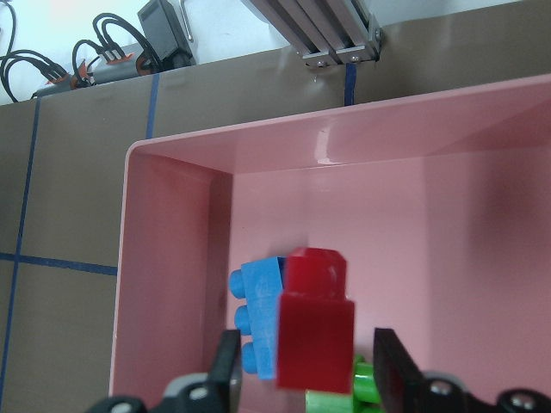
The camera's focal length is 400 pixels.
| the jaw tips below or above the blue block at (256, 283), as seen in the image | Below |
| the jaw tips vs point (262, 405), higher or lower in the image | Higher |
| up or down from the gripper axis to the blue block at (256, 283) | Down |
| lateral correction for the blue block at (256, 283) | Left 1 in |
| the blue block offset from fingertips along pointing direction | 7 in |
